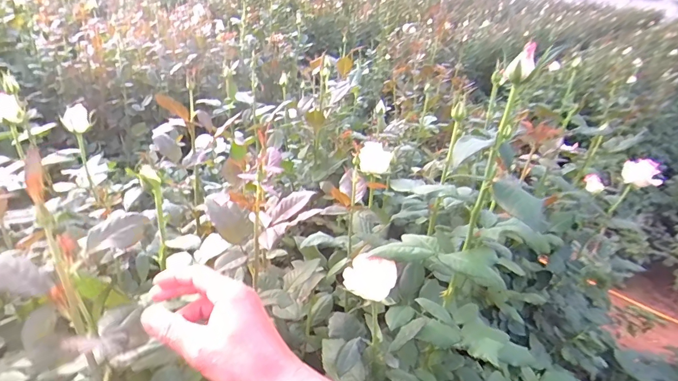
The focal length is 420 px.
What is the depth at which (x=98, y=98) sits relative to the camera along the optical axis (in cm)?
155.4

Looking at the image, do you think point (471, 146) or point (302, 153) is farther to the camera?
point (302, 153)

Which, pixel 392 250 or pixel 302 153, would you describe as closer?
pixel 392 250

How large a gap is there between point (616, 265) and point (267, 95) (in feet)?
5.576

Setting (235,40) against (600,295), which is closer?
(600,295)

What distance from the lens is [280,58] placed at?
7.054 ft

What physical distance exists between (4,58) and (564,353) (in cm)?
214.7

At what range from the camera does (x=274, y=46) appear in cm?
212.6

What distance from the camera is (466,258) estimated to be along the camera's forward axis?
49.9 centimetres

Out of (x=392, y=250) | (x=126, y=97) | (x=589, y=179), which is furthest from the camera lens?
(x=126, y=97)

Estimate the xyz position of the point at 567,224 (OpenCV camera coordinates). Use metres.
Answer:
(0.542, 0.081, 0.987)

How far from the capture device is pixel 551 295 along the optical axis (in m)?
1.069

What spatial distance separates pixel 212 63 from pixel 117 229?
5.619 ft

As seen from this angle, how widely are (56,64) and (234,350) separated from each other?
5.365 ft

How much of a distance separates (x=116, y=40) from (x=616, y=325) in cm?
241.5

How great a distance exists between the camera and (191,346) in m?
0.324

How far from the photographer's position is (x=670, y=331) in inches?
87.48

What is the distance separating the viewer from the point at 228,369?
316 millimetres

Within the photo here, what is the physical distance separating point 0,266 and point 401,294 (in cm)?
47.9

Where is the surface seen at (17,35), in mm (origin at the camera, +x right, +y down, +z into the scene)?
(-1254, -605, 1620)

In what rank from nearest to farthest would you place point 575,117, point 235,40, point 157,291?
1. point 157,291
2. point 575,117
3. point 235,40

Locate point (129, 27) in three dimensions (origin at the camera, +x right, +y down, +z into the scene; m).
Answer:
(-0.935, -0.726, 1.850)

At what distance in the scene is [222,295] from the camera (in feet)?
1.121
